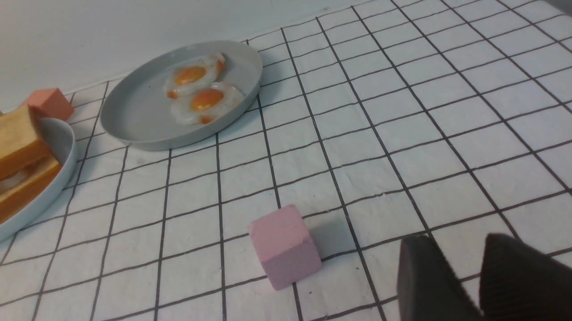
Kindly provide the distance between pixel (10,204) and the pink block located at (286,246). [cm] Roughly is fine. Reply in plain English.
distance from pixel (10,204) to the pink block located at (286,246) is roughly 29 centimeters
Is the pink block located at (286,246) farther from the camera than pixel (125,128), or is it the other way around? Reply in plain English.
Seen from the camera, of the pink block located at (286,246) and pixel (125,128) the further one is pixel (125,128).
Calculate the distance from pixel (412,244) to pixel (83,66). [cm] Roughly is fine. Reply in plain English.
Taking depth into account, pixel (412,244) and pixel (83,66) are 56 centimeters apart.
please estimate depth for pixel (131,14)
[cm] Roughly is fine. Reply in plain English.
Pixel (131,14) has a depth from the camera of 51 centimeters.
Estimate depth: pixel (83,66). [cm] Roughly is fine. Reply in plain English.
The range from the camera to pixel (83,66) is 55 centimeters.
Give the depth of pixel (10,204) relative to the camera. [cm] Roughly is fine. Reply in plain English.
The estimated depth of pixel (10,204) from the camera is 38 centimeters.
Judging by depth only, is pixel (305,120) nearer to the viewer than pixel (412,244)? Yes or no?
No
